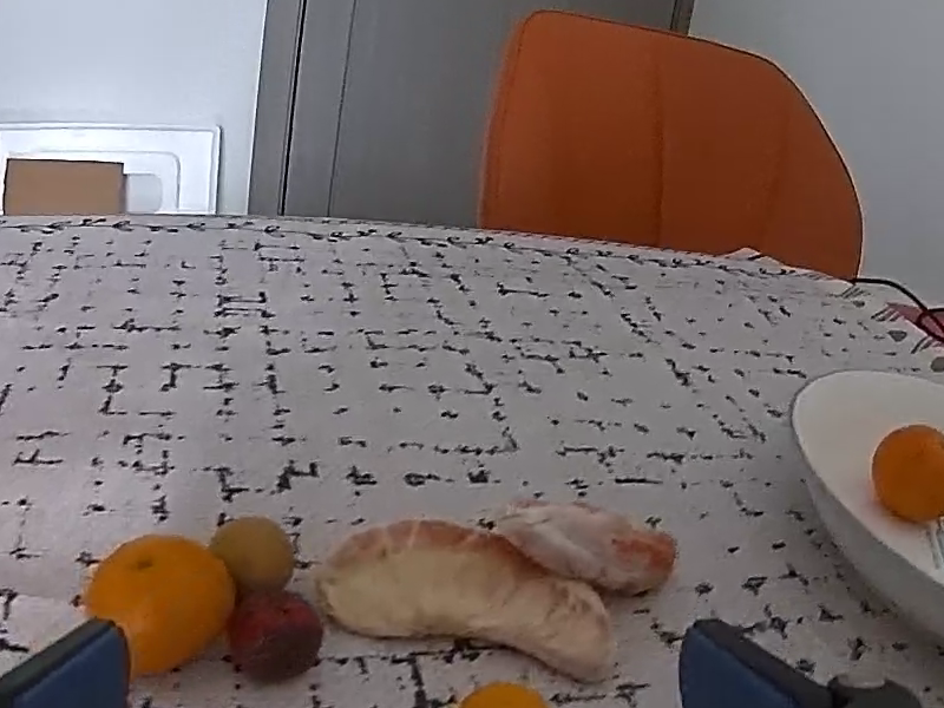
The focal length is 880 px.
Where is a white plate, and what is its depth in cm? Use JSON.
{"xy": [844, 447], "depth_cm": 33.8}
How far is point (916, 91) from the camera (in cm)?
109.1
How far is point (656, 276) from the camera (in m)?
0.557
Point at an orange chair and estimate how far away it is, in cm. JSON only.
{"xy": [667, 141], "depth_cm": 87.4}
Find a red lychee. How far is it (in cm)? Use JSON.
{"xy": [274, 633], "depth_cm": 22.0}
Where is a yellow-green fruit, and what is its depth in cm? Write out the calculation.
Location: (254, 550)
Opposite edges: (231, 521), (283, 585)
Size in pixels = sqrt((283 - 231)**2 + (585 - 521)**2) = 82 px
Physical size ~ 2.4 cm
Depth = focal length * physical size / size in pixels = 880 * 2.4 / 82 = 25.8 cm
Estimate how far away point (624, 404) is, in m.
0.386
